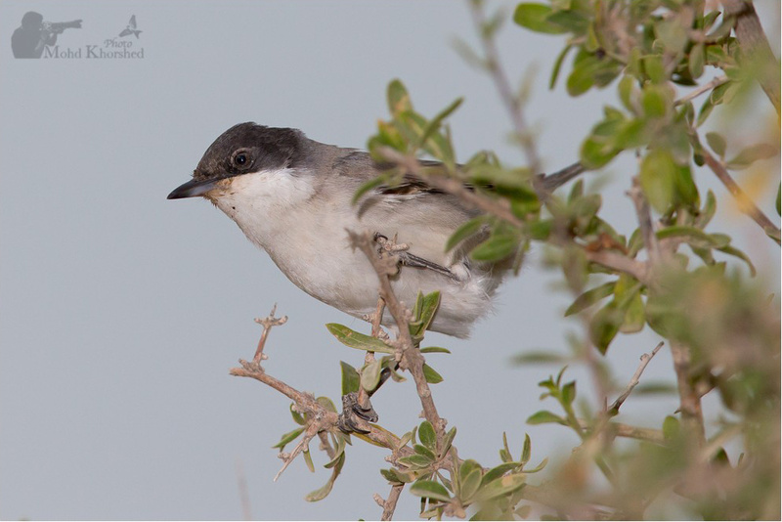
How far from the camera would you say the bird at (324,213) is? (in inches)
14.2 in.
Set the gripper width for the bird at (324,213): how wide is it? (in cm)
4.1 cm.
